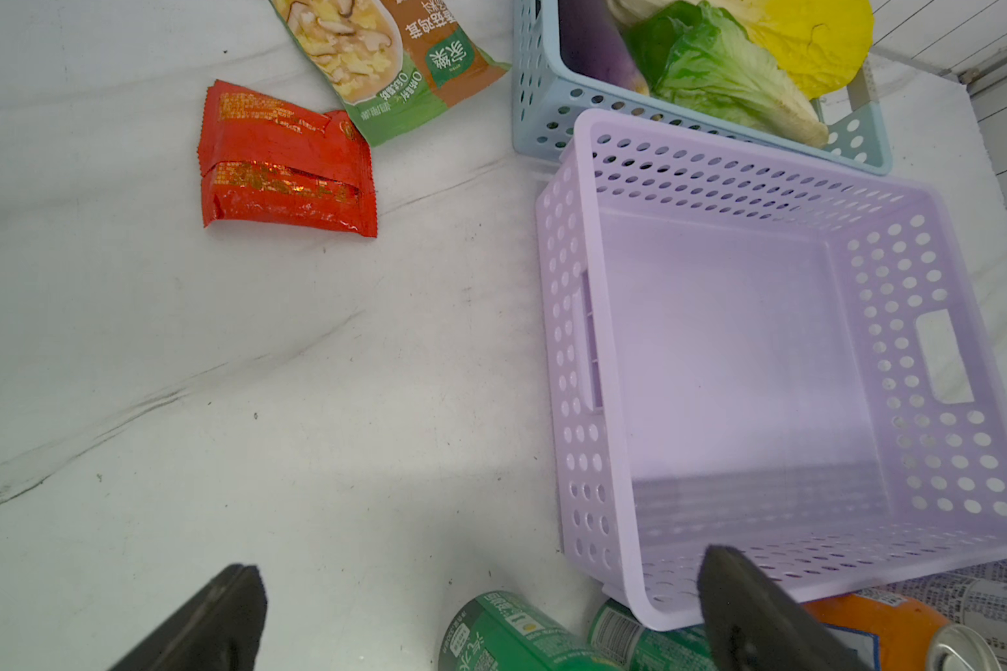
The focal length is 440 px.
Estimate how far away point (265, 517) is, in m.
0.23
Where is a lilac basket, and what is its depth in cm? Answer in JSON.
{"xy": [779, 403], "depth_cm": 35.6}
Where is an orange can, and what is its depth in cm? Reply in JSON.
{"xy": [931, 658], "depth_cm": 19.5}
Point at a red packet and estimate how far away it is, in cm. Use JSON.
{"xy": [285, 159], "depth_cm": 25.1}
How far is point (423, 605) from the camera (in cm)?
24.4
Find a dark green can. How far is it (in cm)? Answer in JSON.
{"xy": [519, 666], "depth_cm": 17.9}
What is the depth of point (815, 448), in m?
0.36
